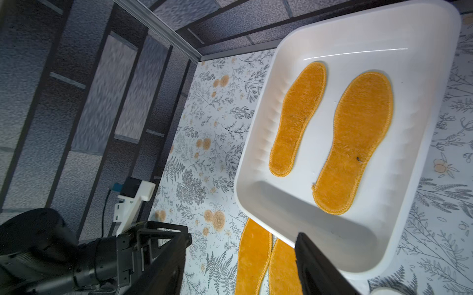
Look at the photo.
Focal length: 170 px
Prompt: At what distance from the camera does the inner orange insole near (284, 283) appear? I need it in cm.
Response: 29.9 cm

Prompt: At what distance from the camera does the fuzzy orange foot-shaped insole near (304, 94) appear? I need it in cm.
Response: 35.1 cm

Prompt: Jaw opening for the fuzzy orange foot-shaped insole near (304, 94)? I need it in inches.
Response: 2.4 in

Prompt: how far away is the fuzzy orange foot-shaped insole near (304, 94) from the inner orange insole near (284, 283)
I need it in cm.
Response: 34.4 cm

